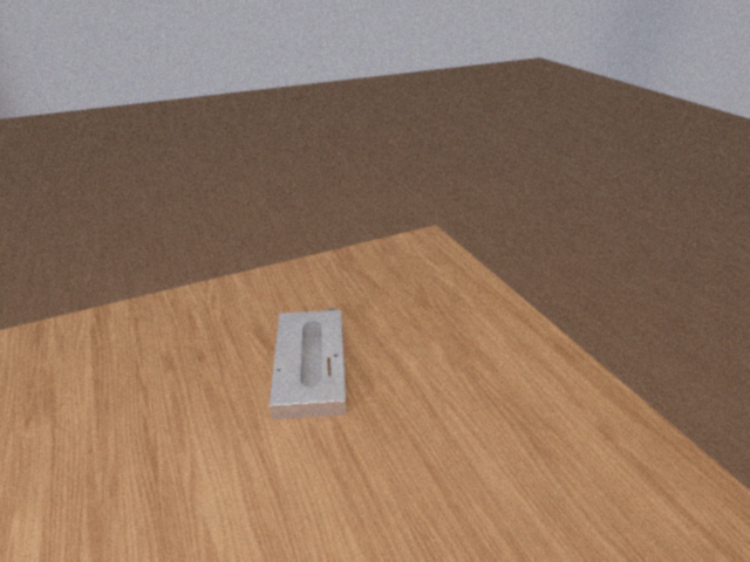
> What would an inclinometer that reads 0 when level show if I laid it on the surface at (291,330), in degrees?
0°
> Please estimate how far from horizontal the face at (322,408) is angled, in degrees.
89°
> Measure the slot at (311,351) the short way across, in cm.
3 centimetres
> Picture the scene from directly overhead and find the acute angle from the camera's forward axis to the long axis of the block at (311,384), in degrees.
5°
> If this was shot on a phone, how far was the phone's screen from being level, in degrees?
55°
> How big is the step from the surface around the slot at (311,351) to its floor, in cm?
3 centimetres
